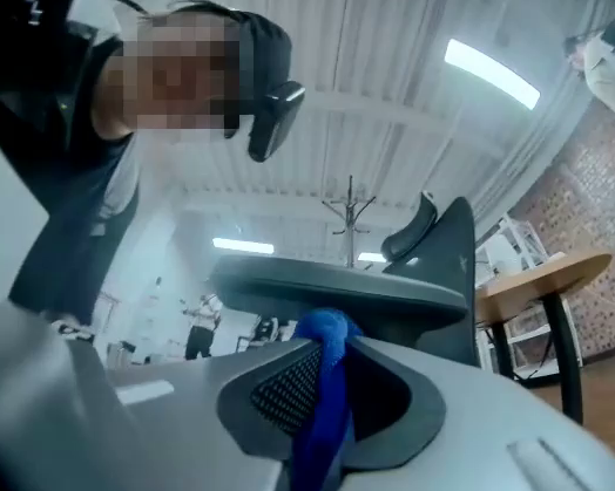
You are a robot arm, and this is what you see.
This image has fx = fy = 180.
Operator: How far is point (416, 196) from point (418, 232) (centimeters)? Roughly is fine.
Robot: Estimated: 272 centimetres.
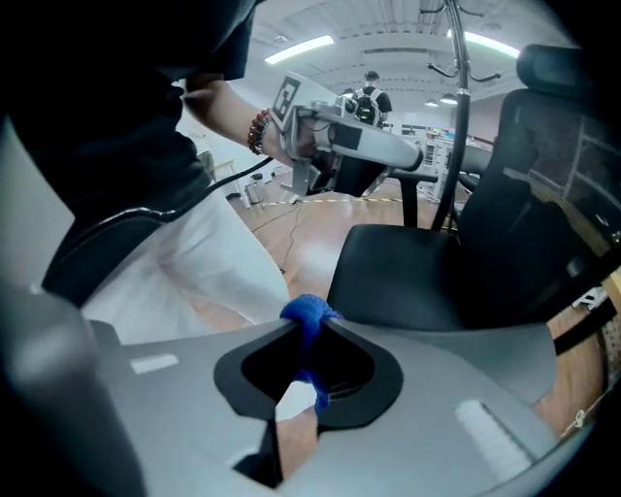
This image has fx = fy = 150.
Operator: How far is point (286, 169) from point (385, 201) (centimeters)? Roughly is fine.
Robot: Estimated: 245 centimetres.
